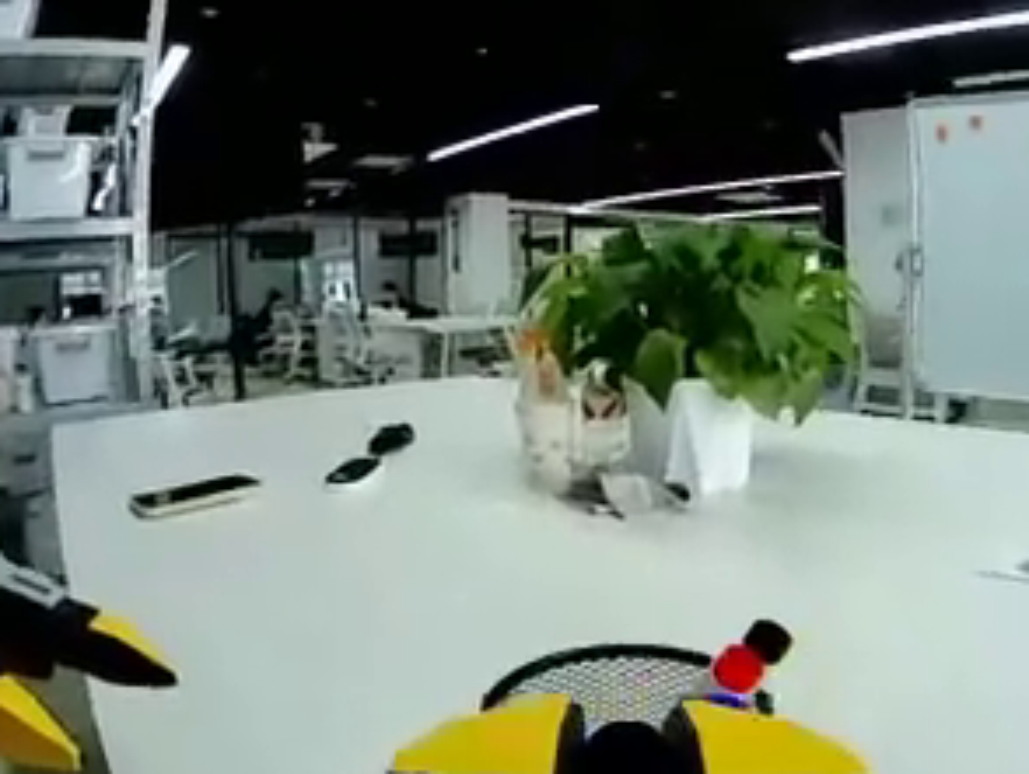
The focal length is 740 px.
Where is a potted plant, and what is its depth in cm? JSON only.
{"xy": [719, 323], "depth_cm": 72.3}
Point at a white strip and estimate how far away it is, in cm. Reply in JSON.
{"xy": [561, 113], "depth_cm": 540.0}
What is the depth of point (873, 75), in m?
4.609
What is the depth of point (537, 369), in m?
0.919
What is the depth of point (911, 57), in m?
4.274
